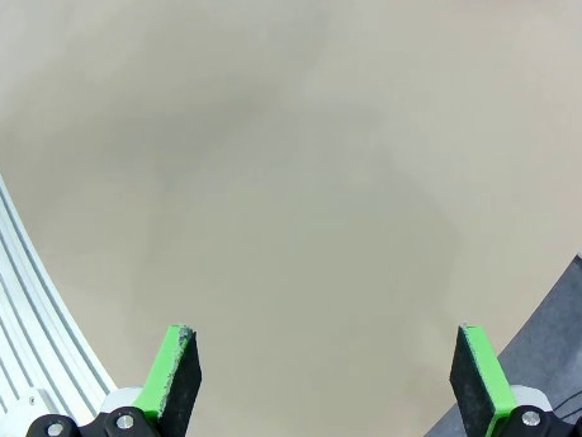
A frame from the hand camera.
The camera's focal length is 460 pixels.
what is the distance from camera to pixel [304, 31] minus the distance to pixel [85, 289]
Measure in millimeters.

65mm

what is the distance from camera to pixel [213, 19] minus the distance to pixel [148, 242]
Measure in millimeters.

93mm

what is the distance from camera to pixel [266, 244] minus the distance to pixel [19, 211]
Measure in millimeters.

-66mm

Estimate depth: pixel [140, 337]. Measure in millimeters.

320mm

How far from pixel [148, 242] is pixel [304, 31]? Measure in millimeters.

240mm

